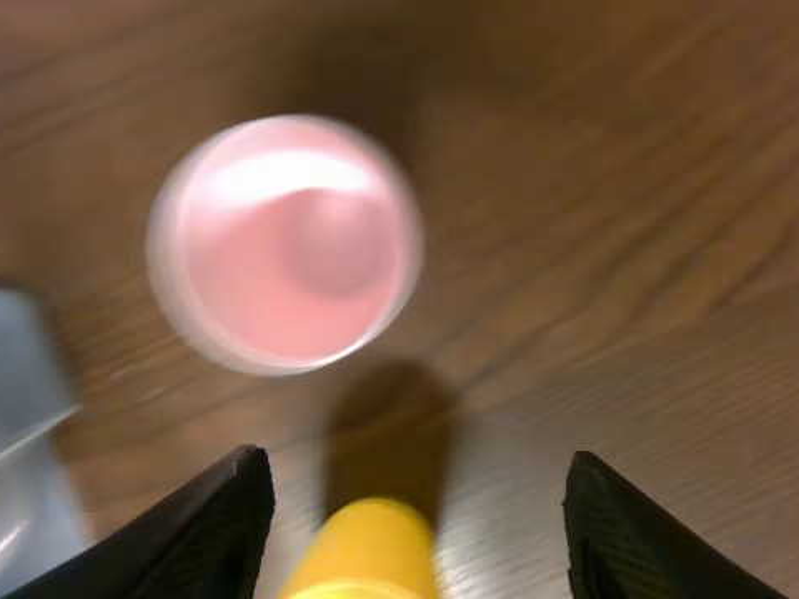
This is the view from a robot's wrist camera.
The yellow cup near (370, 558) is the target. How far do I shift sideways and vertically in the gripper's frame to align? Left: 1.5 centimetres; down: 9.2 centimetres
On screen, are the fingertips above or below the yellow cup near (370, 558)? Above
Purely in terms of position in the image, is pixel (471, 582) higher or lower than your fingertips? Lower
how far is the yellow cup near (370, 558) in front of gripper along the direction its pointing Approximately 6.3 centimetres
